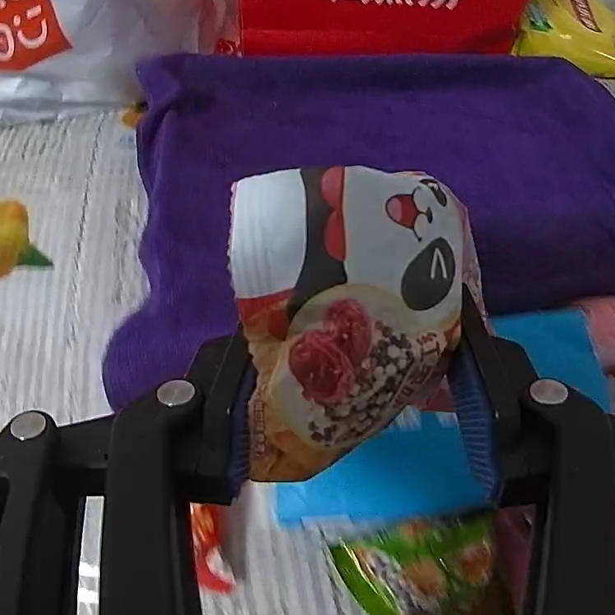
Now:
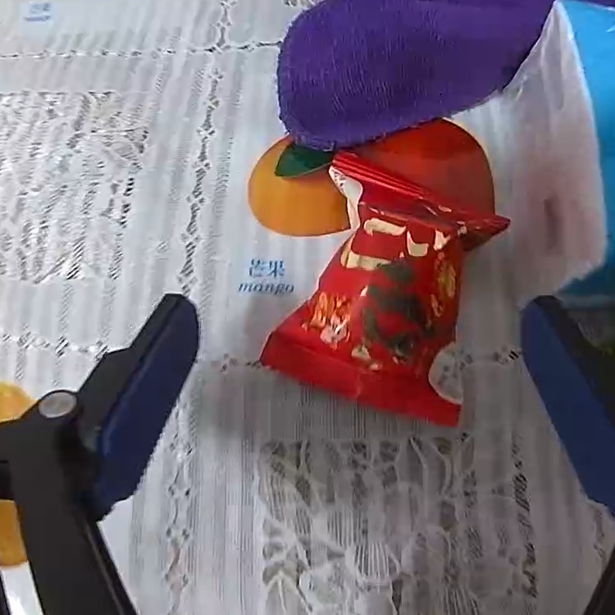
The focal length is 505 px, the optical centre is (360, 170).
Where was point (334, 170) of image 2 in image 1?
hidden
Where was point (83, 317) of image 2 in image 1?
hidden
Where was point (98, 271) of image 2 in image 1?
hidden
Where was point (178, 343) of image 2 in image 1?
[62, 559]
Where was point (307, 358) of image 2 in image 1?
hidden
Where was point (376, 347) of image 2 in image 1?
hidden
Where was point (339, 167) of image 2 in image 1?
hidden
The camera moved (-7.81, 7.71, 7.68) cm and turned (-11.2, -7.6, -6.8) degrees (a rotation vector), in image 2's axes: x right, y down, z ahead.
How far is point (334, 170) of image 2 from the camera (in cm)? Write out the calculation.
Match in image 1: hidden, so can't triangulate
Estimated depth ≈ 15.2 cm
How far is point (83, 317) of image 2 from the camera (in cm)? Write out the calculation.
Match in image 1: hidden, so can't triangulate
Estimated depth ≈ 13.6 cm
